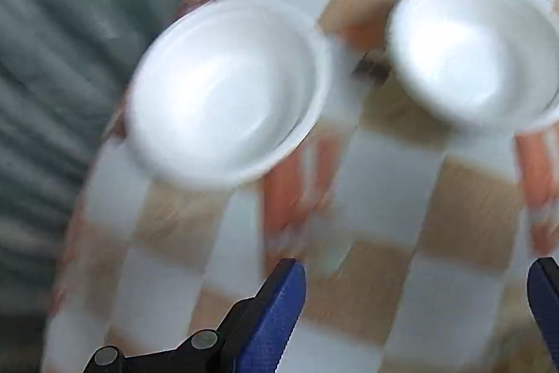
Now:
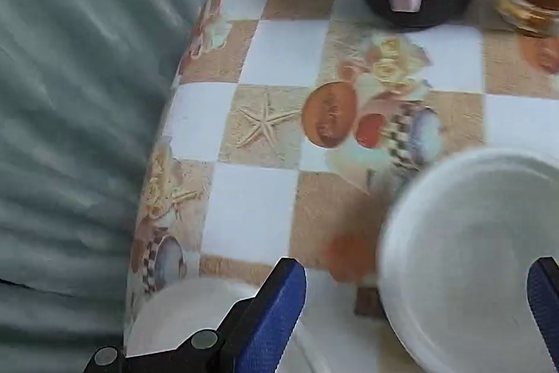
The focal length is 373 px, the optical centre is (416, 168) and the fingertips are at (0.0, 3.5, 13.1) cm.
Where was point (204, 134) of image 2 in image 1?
out of view
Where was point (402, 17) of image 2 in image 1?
out of view
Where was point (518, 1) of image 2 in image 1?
out of view
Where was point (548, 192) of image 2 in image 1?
[528, 26]
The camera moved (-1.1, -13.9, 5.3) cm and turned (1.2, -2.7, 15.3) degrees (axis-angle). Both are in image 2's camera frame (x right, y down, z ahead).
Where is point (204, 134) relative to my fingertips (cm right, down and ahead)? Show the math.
Match in image 1: out of view, so can't triangulate
Depth by eye ≈ 24.5 cm
Right of the camera ≈ -15.8 cm
Down from the camera ≈ -2.5 cm
From the fingertips = (right, down, depth) - fingertips = (-15.8, -2.5, 24.5) - (0.0, 3.5, 13.1) = (-15.8, -6.0, 11.4) cm
Between the fingers? no
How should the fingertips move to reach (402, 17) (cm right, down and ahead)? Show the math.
Match in image 1: out of view, so can't triangulate
Depth by eye ≈ 26.5 cm
Right of the camera ≈ -1.0 cm
Down from the camera ≈ -11.4 cm
From the fingertips = (right, down, depth) - fingertips = (-1.0, -11.4, 26.5) - (0.0, 3.5, 13.1) = (-1.0, -14.9, 13.4) cm
Between the fingers? no
